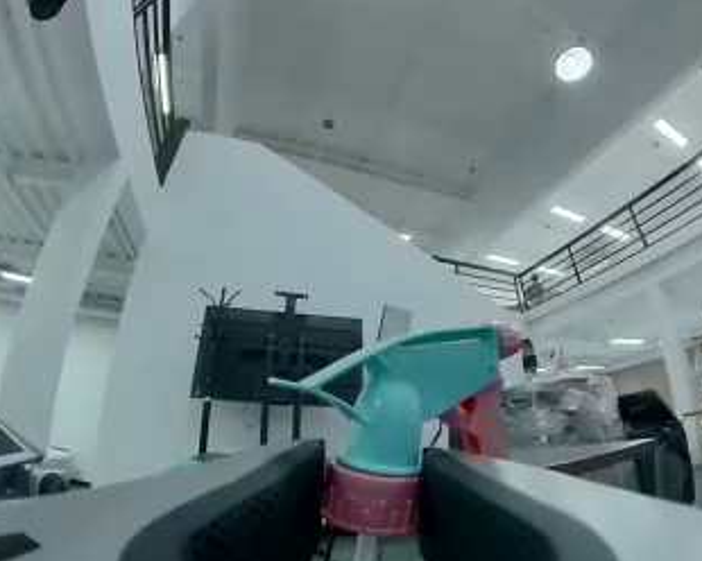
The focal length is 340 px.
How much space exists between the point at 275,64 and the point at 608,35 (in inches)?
163.59

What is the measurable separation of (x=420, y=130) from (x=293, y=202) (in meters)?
2.644

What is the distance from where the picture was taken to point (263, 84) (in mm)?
4108

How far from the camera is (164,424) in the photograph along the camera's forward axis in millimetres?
1976

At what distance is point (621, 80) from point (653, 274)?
104.58 inches

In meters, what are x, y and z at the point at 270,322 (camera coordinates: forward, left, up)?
(2.266, 0.540, -0.280)

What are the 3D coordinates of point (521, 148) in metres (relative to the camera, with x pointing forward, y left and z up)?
(4.558, -2.542, 2.002)

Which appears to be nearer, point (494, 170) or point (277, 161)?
point (277, 161)

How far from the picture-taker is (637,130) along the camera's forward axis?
3.582 m

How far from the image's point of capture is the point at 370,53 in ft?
12.128

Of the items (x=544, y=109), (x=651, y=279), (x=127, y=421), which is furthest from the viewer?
(x=544, y=109)

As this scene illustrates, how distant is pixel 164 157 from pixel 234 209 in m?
0.883

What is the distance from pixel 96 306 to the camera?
12.516 feet

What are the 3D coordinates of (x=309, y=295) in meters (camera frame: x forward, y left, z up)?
(2.640, 0.326, -0.114)

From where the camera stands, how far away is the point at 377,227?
3.140 m

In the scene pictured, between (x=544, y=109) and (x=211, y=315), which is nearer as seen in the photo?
(x=211, y=315)

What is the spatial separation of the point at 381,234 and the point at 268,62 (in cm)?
275.5

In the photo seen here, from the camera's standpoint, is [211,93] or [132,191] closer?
[132,191]

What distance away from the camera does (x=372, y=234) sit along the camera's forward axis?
121.63 inches

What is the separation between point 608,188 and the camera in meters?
4.526

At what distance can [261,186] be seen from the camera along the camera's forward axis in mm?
2910

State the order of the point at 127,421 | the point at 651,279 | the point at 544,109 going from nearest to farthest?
the point at 127,421 → the point at 651,279 → the point at 544,109

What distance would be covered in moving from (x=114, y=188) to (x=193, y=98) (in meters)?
2.712
